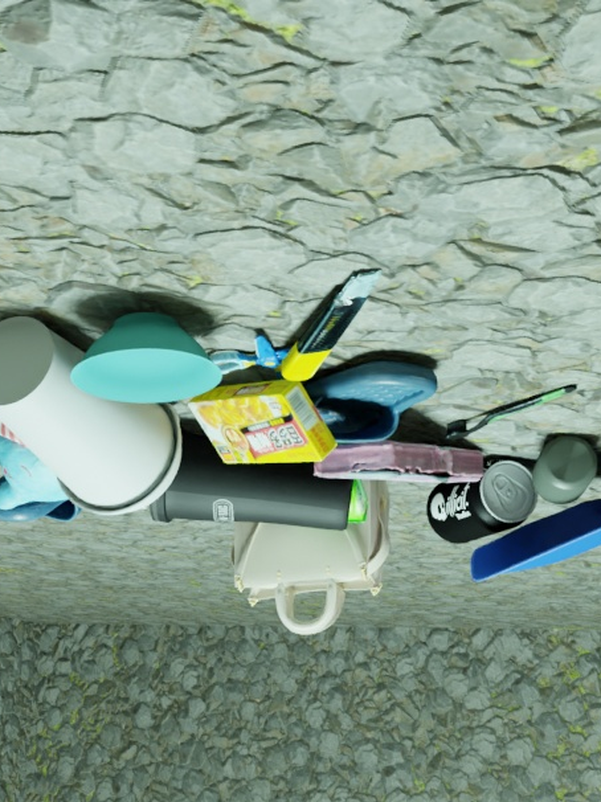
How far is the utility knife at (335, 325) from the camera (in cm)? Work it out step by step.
Edge pixels: (366, 269), (288, 381)
Actual size across the line of sight ≈ 10.6 cm
Apparent size = √((366 - 288)² + (381 - 269)²) = 136 px
Focal length ≈ 1210 px
Distance = focal length × actual size / apparent size = 1210 × 10.6 / 136 = 94.3 cm
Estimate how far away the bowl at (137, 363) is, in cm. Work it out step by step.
Edge pixels: (70, 373), (222, 373)
Actual size across the line of sight ≈ 12.4 cm
Apparent size = 222 - 70 = 152 px
Distance = focal length × actual size / apparent size = 1210 × 12.4 / 152 = 98.7 cm
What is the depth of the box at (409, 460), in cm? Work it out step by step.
Edge pixels: (315, 463), (485, 470)
Actual size across the line of sight ≈ 17.6 cm
Apparent size = √((485 - 315)² + (470 - 463)²) = 170 px
Distance = focal length × actual size / apparent size = 1210 × 17.6 / 170 = 125.3 cm
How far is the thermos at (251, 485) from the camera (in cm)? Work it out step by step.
Edge pixels: (180, 464), (348, 526)
Actual size across the line of sight ≈ 19.1 cm
Apparent size = √((348 - 180)² + (526 - 464)²) = 179 px
Distance = focal length × actual size / apparent size = 1210 × 19.1 / 179 = 129.1 cm
